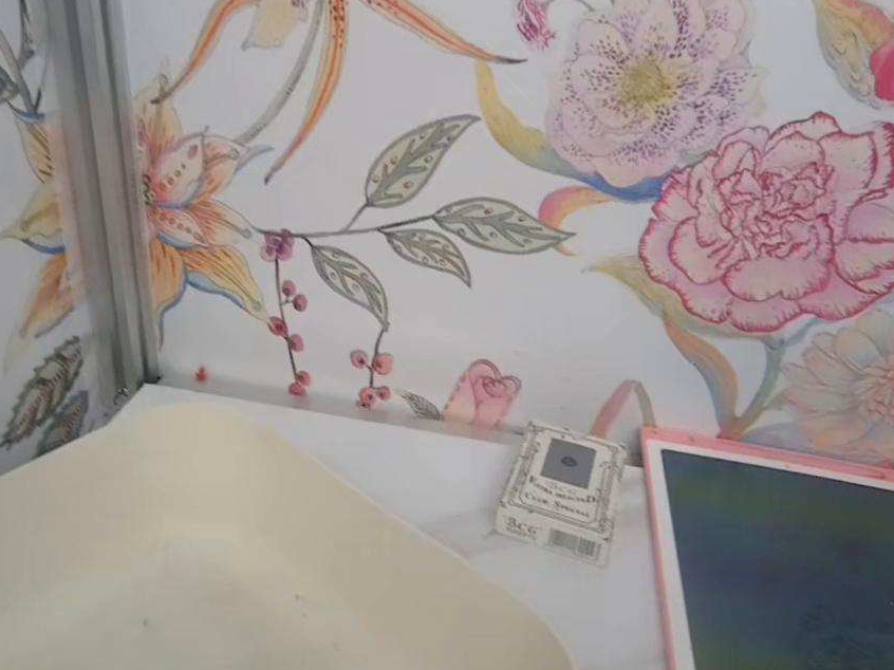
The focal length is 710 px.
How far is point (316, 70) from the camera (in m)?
0.457
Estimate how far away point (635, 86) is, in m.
0.420
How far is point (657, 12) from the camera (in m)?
0.402
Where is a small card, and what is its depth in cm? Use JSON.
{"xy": [560, 491], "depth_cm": 42.0}
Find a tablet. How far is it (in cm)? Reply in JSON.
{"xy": [827, 576], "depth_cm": 39.2}
